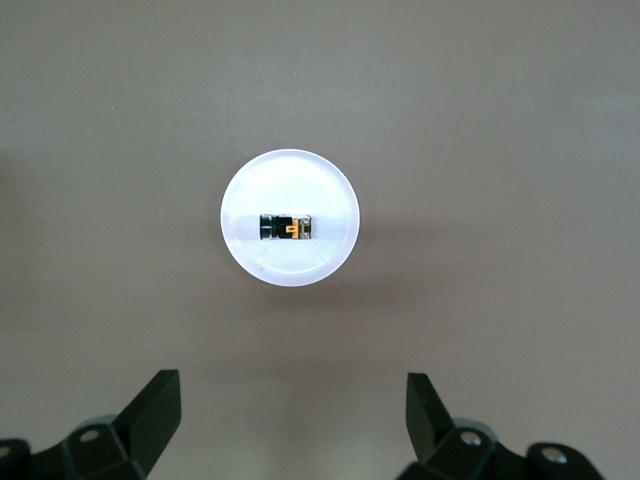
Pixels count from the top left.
left/right + up/down from the gripper axis to the white plate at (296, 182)
A) right by 21 millimetres and down by 97 millimetres
B) left by 21 millimetres and up by 97 millimetres
C) right by 21 millimetres and up by 97 millimetres
D) left by 21 millimetres and down by 97 millimetres
B

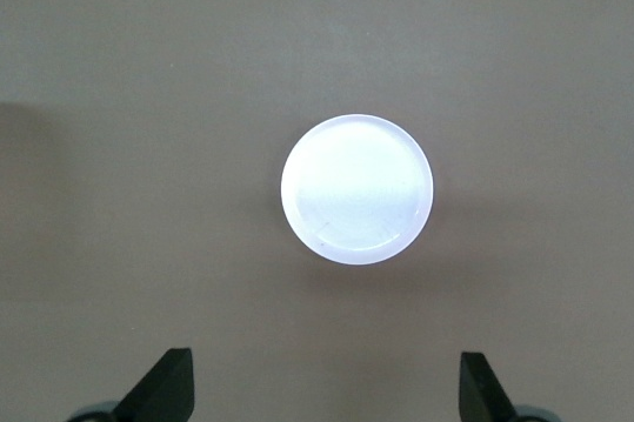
left/right + up/down from the gripper axis to the white plate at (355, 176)
A) right by 8 millimetres and down by 38 millimetres
B) right by 8 millimetres and up by 38 millimetres
B

